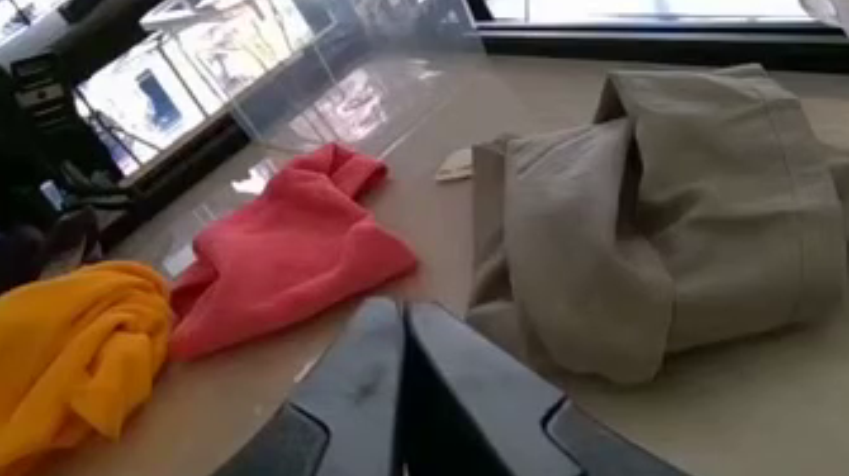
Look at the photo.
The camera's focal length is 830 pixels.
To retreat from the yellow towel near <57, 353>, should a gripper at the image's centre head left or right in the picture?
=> right
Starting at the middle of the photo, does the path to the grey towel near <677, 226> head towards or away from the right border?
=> towards
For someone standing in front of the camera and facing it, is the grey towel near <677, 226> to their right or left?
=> left
